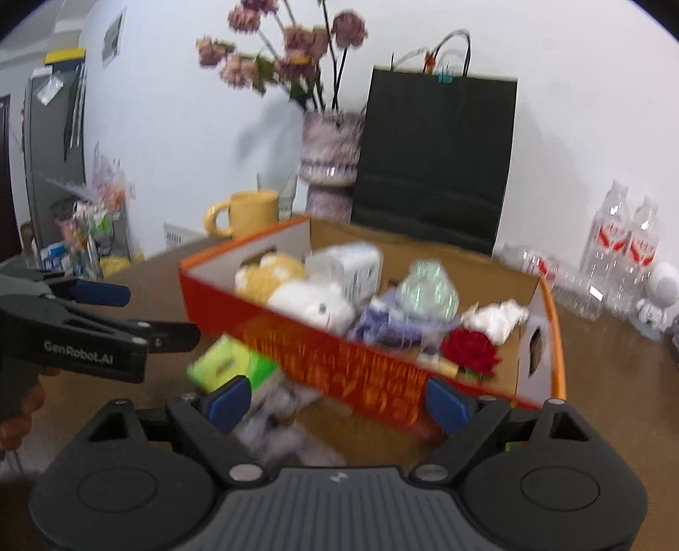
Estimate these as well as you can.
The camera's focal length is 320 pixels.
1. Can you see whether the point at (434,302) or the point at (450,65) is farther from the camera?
the point at (450,65)
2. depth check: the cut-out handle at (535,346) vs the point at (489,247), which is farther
the point at (489,247)
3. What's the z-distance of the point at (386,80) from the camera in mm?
427 mm
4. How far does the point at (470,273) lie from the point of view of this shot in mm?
360 mm
